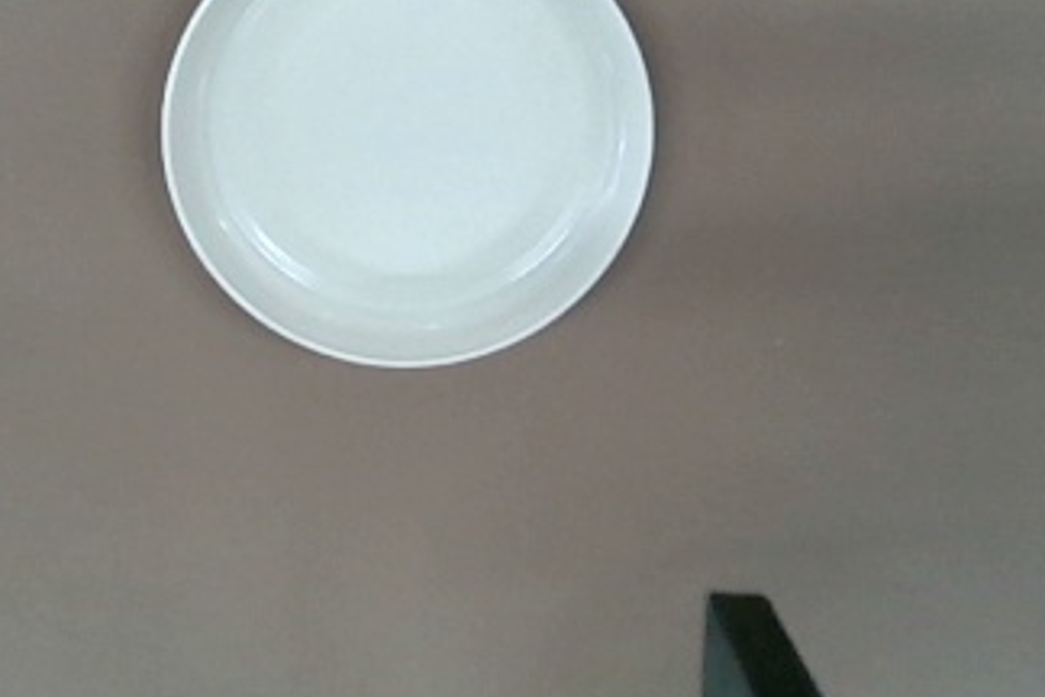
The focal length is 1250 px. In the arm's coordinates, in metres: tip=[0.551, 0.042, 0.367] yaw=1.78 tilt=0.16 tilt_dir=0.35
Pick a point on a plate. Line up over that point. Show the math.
Plate: pixel (404, 95)
Where the gripper would land: (375, 75)
Error right in the image ≈ 0.012 m
Error up in the image ≈ -0.009 m
Image right, in the arm's axes = (cos(yaw), sin(yaw)) = (cos(1.78), sin(1.78)) = (-0.208, 0.978)
Image up, in the arm's axes = (-sin(yaw), cos(yaw)) = (-0.978, -0.208)
Move = error right × image right + error up × image up = 0.012 × (-0.208, 0.978) + (-0.009) × (-0.978, -0.208) = (0.006, 0.014) m
Target = tip + move = (0.551, 0.042) + (0.006, 0.014) = (0.557, 0.056) m
Length of the move = √(0.006² + 0.014²) = 0.015 m
Lined up before moving (within 0.02 m)? 0.015 < 0.02, so yes
